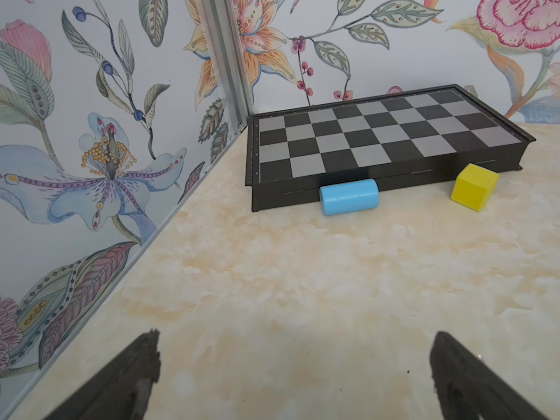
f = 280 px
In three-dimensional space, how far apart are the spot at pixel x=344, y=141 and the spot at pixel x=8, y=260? Around 33.9 cm.
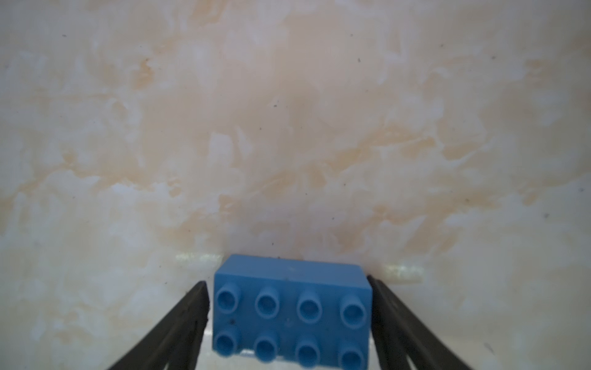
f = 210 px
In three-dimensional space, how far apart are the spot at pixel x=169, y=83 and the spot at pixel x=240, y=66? Around 3.8 cm.
